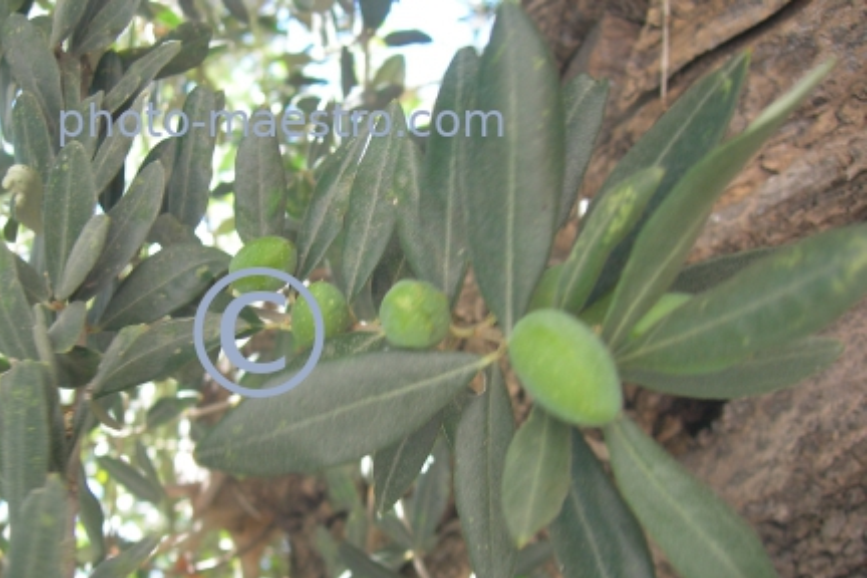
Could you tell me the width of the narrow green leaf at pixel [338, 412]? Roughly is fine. About 16 mm, judging by the image.
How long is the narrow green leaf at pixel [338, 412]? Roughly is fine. My estimate is 50 mm.
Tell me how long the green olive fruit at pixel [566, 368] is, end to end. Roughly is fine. It comes to about 19 mm.
